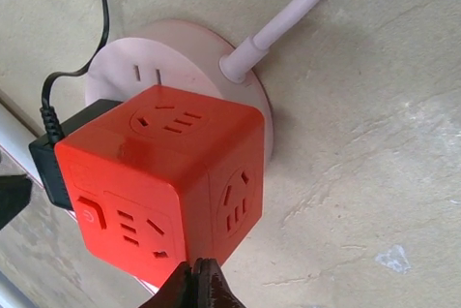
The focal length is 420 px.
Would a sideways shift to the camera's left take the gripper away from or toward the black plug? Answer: Toward.
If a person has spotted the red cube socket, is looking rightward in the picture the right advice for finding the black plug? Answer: No.
